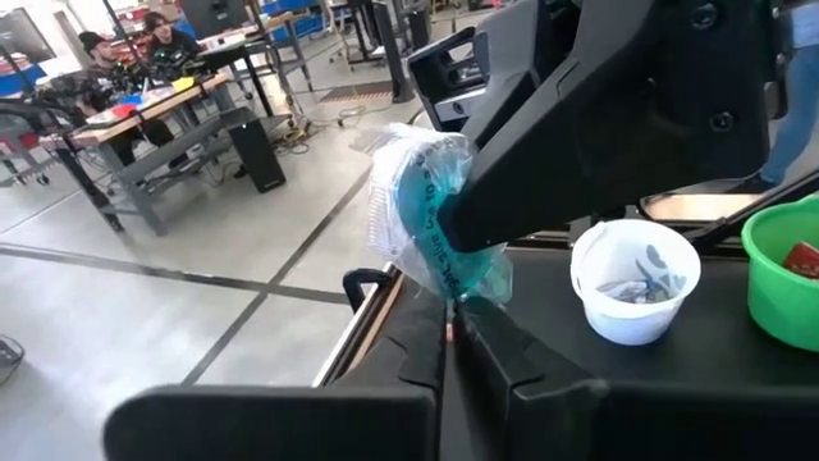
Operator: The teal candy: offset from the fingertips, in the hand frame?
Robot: 4 mm to the right; 13 mm up; 8 mm back
